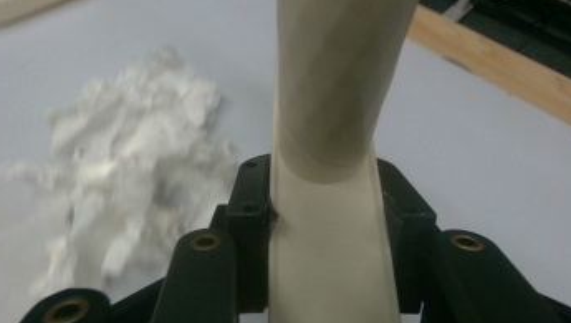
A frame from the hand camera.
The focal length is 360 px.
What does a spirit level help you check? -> Whether a surface is level
Tell me how far into the scene the matte cream shaft located at (x=338, y=134) sits, measured from the camera. [inches] Roughly is fine. Don't use digits. -> three inches
distance camera pixel (x=431, y=179)
[inches] Roughly is fine. Don't use digits. -> nine inches
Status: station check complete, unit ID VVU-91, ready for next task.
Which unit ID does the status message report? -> The unit ID reported is VVU-91.
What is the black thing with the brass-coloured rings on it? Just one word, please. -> Gripper
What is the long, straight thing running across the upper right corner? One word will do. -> Plank
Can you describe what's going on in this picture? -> A black gripper is at the bottom of the view, with a cream rounded shaft and a flat cream piece between its two sides. A fluffy, crumpled white heap sits on a pale surface to the left. A strip of wood runs across the upper right corner.
